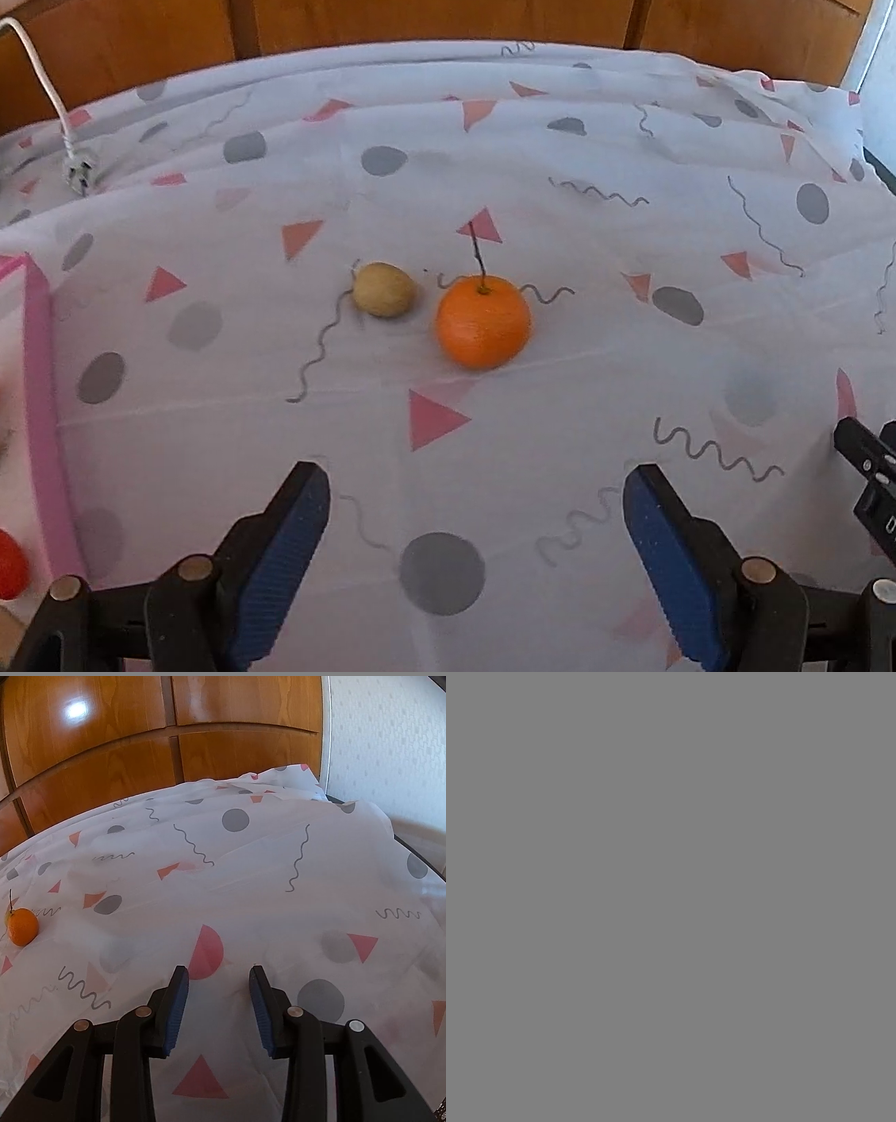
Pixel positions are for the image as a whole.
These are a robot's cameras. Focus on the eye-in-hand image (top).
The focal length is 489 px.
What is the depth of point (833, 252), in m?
0.274
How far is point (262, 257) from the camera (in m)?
0.246
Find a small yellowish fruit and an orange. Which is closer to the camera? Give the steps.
Small yellowish fruit: pixel (385, 290), depth ≈ 22.0 cm
Orange: pixel (481, 322), depth ≈ 19.9 cm
Compare the depths: 19.9 < 22.0
Answer: orange
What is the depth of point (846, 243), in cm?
27.4
